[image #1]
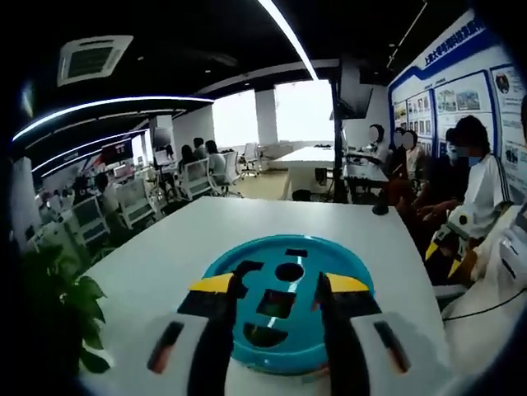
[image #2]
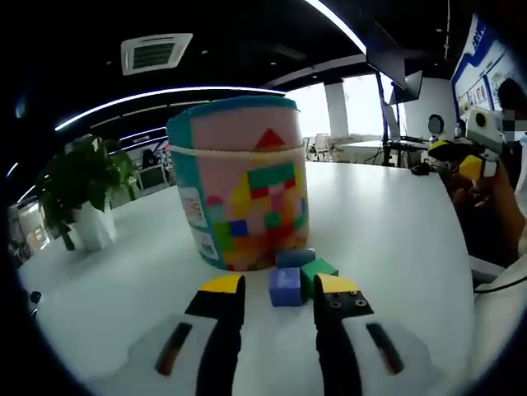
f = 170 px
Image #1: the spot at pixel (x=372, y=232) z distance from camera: 0.56 m.
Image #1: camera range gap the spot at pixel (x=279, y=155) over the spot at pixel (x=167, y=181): 1.47 m.
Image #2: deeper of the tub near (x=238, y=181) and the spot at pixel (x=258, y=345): The tub near (x=238, y=181).
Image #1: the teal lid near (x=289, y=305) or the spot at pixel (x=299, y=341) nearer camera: The spot at pixel (x=299, y=341).
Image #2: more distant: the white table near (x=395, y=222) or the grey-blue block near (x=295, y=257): The white table.
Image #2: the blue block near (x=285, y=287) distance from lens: 0.14 m.
